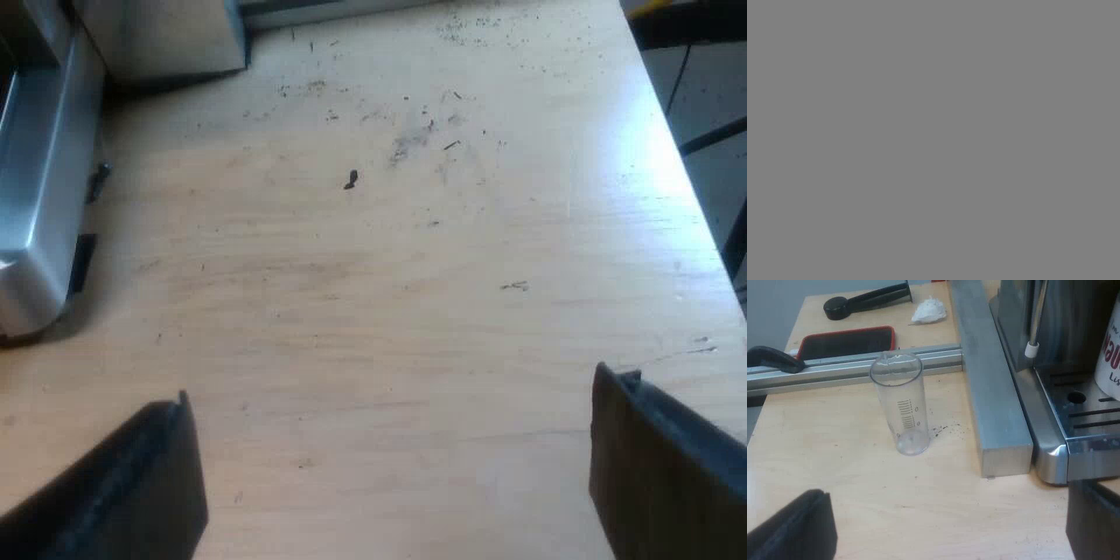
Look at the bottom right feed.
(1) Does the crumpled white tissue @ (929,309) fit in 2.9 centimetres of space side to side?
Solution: no
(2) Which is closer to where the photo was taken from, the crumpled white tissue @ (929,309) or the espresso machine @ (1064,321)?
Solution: the espresso machine
